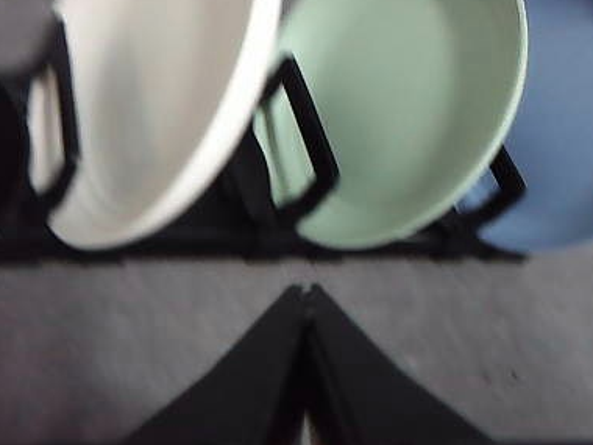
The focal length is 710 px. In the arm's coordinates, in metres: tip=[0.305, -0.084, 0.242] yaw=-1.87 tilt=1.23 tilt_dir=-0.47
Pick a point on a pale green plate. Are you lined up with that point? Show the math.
Pale green plate: pixel (408, 32)
Spot straight below the gripper: below the image
Gap right in the image: about 0.109 m
Gap up in the image: about 0.298 m
Image right, in the arm's axes = (cos(yaw), sin(yaw)) = (cos(-1.87), sin(-1.87)) = (-0.295, -0.956)
Image up, in the arm's axes = (-sin(yaw), cos(yaw)) = (0.956, -0.295)
Move = gap right * image right + gap up * image up = 0.109 * (-0.295, -0.956) + 0.298 * (0.956, -0.295) = (0.253, -0.192) m
New position = tip + move = (0.305, -0.084) + (0.253, -0.192) = (0.558, -0.276) m
Distance to move = sqrt(0.253^2 + (-0.192)^2) = 0.318 m
Lined up (within 0.02 m)? 0.318 >= 0.02, so no
